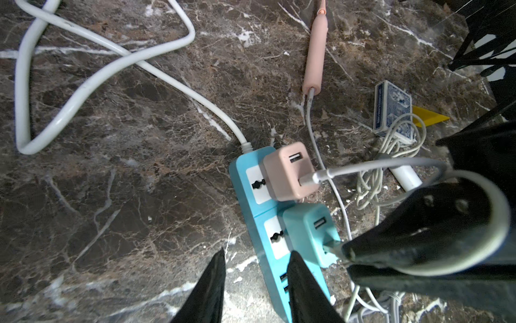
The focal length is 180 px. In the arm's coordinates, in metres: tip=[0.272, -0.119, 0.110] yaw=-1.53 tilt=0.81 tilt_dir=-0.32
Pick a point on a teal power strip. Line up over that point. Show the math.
Teal power strip: pixel (262, 210)
Where the gripper would land: (220, 236)
Error right in the picture ≈ 0.033 m
Error up in the picture ≈ 0.025 m
Picture right, in the arm's axes = (cos(yaw), sin(yaw)) = (cos(-1.53), sin(-1.53)) = (0.041, -0.999)
Picture up, in the arm's axes = (-sin(yaw), cos(yaw)) = (0.999, 0.041)
Move = error right × picture right + error up × picture up = 0.033 × (0.041, -0.999) + 0.025 × (0.999, 0.041) = (0.026, -0.032) m
New position = tip + move = (0.272, -0.119) + (0.026, -0.032) = (0.298, -0.151) m
Length of the move = √(0.026² + (-0.032)²) = 0.041 m
Lined up before moving (within 0.02 m)? 0.041 ≥ 0.02, so no
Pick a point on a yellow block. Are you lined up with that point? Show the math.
Yellow block: pixel (430, 118)
Where the gripper would land: (220, 236)
Error right in the picture ≈ 0.350 m
Error up in the picture ≈ 0.168 m
Picture right, in the arm's axes = (cos(yaw), sin(yaw)) = (cos(-1.53), sin(-1.53)) = (0.041, -0.999)
Picture up, in the arm's axes = (-sin(yaw), cos(yaw)) = (0.999, 0.041)
Move = error right × picture right + error up × picture up = 0.350 × (0.041, -0.999) + 0.168 × (0.999, 0.041) = (0.182, -0.343) m
New position = tip + move = (0.272, -0.119) + (0.182, -0.343) = (0.454, -0.462) m
Length of the move = √(0.182² + (-0.343)²) = 0.388 m
Lined up (within 0.02 m)? 0.388 ≥ 0.02, so no
